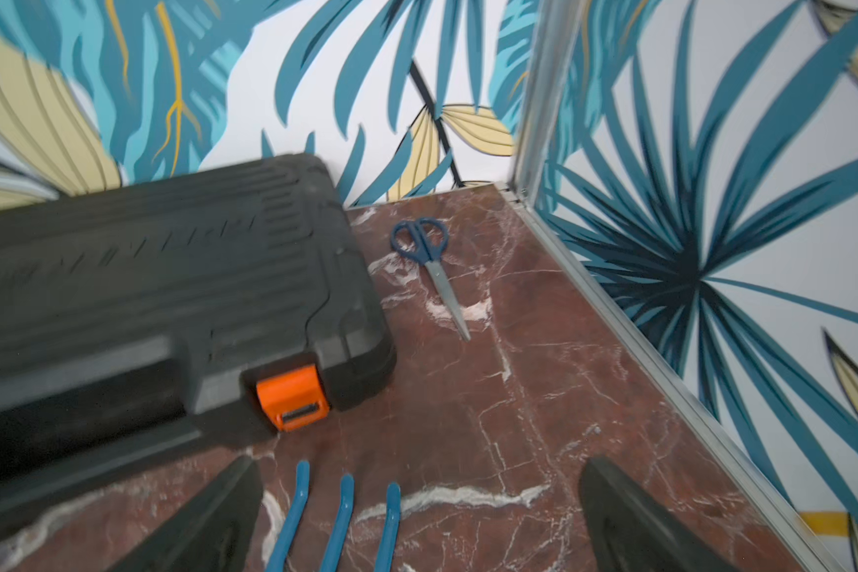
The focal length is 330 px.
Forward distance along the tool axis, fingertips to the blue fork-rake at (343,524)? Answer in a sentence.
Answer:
Measured along the approach axis, the fingertips are short of the blue fork-rake at (343,524) by 6.3cm.
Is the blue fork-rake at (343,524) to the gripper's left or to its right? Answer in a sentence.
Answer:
To reach the blue fork-rake at (343,524), the hand has to go left.
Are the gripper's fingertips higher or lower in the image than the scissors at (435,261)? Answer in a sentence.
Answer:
In the image, the gripper's fingertips appear lower than the scissors at (435,261).
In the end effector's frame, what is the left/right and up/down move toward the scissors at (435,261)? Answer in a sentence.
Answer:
To line the gripper up with the scissors at (435,261) in its own frame, it should move 1.5cm to the right and 5.7cm down.
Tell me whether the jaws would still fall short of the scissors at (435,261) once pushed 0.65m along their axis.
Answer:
no
